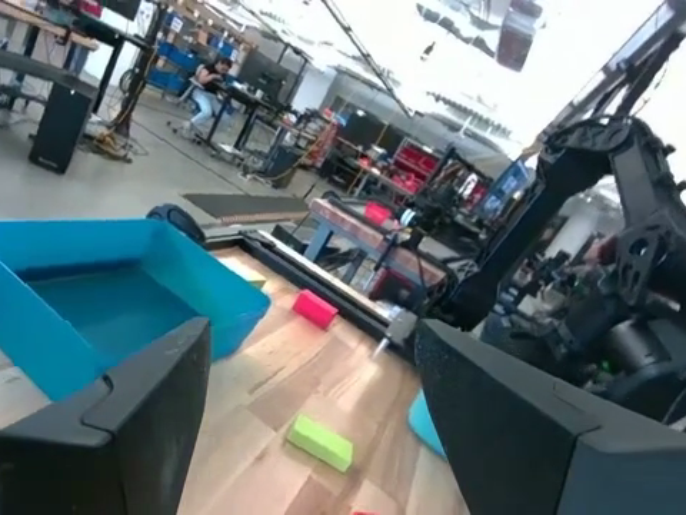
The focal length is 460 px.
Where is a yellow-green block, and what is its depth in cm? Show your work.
Pixel: (319, 439)
Opposite edges: (291, 425), (351, 459)
Apparent size = √((351 − 291)² + (459 − 425)²) = 69 px
Physical size ≈ 6.4 cm
Depth = focal length × physical size ÷ apparent size = 460 × 6.4 ÷ 69 = 42.7 cm
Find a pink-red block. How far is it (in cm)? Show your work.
Pixel: (317, 306)
Opposite edges: (295, 297), (332, 321)
Apparent size = √((332 − 295)² + (321 − 297)²) = 44 px
Physical size ≈ 6.7 cm
Depth = focal length × physical size ÷ apparent size = 460 × 6.7 ÷ 44 = 70.0 cm
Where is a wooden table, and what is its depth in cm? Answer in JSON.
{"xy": [292, 364], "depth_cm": 56.0}
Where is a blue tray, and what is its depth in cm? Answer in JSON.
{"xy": [92, 309], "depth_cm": 45.8}
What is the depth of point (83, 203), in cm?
297.4
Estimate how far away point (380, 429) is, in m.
0.522
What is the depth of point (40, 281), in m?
0.456
